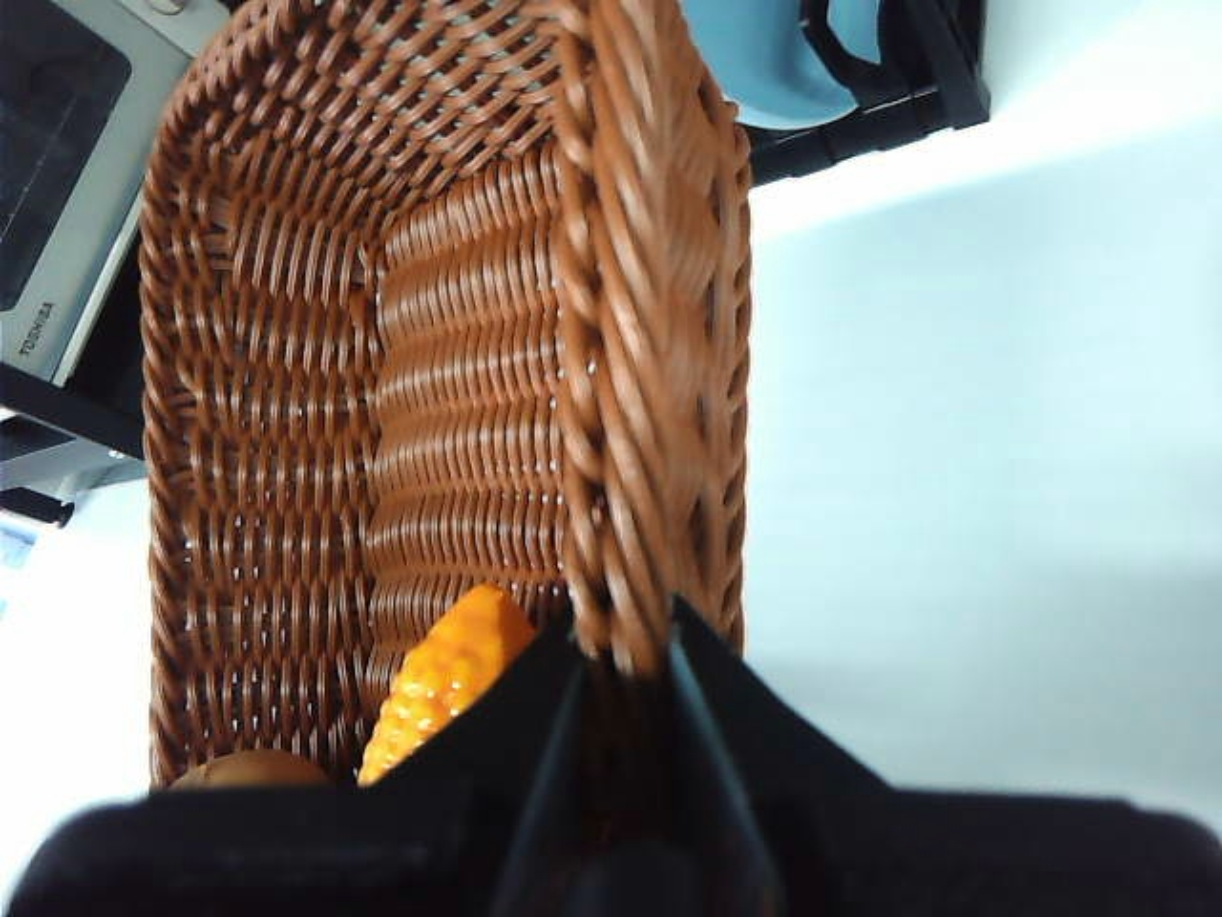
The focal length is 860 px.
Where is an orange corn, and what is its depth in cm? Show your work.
Location: (443, 690)
Opposite edges: (358, 771), (512, 600)
Apparent size = √((512 − 358)² + (771 − 600)²) = 230 px
Actual size ≈ 5.3 cm
Distance from the camera = focal length × actual size ÷ apparent size = 860 × 5.3 ÷ 230 = 19.8 cm
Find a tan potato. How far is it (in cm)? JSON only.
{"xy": [239, 770], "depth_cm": 22.0}
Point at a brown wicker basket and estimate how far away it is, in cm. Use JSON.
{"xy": [461, 308], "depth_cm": 23.3}
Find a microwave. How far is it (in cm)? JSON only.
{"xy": [58, 115], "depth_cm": 60.9}
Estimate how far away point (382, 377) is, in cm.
25.9
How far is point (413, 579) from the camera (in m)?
0.236
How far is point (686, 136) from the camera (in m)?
0.125
